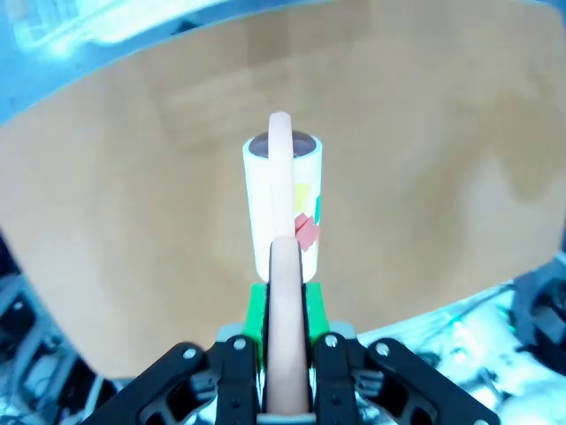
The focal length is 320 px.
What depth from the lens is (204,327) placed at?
0.57m

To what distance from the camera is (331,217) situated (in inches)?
19.61

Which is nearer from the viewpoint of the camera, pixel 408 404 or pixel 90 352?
pixel 408 404

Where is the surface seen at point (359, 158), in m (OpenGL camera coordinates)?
(0.114, 0.088, -0.463)

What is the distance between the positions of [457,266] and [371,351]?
1.851ft

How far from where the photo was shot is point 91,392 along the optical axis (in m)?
1.48

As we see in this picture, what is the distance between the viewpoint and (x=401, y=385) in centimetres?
8.9

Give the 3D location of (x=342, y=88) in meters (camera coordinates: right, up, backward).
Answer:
(0.084, 0.179, -0.418)

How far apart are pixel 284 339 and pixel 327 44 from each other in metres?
0.40

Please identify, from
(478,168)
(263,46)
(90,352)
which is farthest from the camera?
(90,352)

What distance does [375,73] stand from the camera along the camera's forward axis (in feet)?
1.35

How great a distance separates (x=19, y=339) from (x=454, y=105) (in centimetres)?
188.9

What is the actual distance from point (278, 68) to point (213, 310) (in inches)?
16.38

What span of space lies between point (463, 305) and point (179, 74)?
2.740 ft

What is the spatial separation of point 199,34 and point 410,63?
0.989 feet

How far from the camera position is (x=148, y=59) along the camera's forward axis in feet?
1.23

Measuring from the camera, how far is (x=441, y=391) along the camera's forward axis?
8.0cm

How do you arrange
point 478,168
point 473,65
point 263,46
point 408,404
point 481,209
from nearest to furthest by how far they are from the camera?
1. point 408,404
2. point 263,46
3. point 473,65
4. point 478,168
5. point 481,209

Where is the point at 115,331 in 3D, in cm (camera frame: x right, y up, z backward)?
(-33.9, -23.1, -56.2)

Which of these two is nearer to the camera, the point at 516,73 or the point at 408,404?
the point at 408,404

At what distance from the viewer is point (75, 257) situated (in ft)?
1.60

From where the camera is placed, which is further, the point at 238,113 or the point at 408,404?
the point at 238,113

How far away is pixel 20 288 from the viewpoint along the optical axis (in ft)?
4.00
